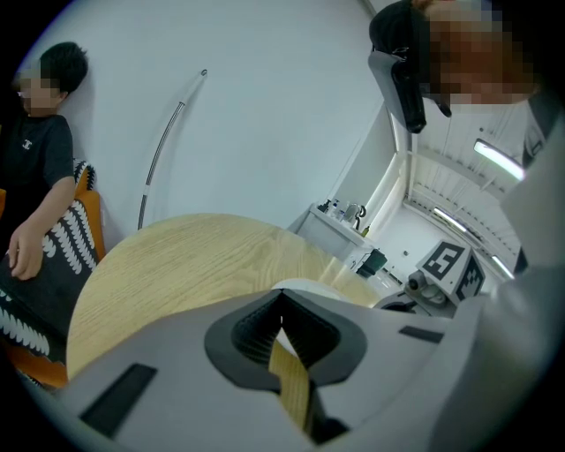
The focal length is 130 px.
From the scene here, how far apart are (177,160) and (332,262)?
0.70 meters

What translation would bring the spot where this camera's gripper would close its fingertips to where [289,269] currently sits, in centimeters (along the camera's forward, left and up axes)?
(15.3, -0.5, -3.4)

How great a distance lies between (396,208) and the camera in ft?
11.36

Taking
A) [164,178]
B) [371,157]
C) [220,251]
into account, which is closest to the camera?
[220,251]

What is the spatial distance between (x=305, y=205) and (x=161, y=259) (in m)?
0.93

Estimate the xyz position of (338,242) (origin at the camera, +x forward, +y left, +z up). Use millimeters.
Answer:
(835, -365, -104)

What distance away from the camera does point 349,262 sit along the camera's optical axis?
0.90m

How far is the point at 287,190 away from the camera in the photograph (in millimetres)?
826

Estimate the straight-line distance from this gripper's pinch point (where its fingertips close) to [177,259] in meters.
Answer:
0.15

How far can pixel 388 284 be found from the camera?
308.9 cm

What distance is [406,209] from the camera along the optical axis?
11.974 feet

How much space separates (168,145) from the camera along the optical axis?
37.3 cm

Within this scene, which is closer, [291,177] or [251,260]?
[251,260]

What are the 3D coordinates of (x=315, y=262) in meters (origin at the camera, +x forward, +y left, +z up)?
(0.350, -0.089, -0.098)

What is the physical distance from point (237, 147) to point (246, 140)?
0.05m

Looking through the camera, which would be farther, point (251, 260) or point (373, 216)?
point (373, 216)

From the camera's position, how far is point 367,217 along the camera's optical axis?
224.5 cm

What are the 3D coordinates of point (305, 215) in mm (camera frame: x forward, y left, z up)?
(1050, -176, 85)

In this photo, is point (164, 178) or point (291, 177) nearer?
point (164, 178)

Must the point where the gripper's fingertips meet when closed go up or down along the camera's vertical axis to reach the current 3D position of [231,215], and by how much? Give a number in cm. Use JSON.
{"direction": "up", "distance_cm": 8.3}

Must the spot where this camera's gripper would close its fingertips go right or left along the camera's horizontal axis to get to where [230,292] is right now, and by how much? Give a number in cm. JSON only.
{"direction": "left", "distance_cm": 7.4}

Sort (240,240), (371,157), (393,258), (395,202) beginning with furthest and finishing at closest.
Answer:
(393,258) → (395,202) → (371,157) → (240,240)

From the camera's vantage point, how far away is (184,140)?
404mm

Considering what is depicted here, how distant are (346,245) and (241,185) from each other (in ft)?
2.33

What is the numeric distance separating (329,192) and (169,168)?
1.07 meters

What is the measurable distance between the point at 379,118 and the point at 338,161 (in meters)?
1.07

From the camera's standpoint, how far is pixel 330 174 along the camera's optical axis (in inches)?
38.14
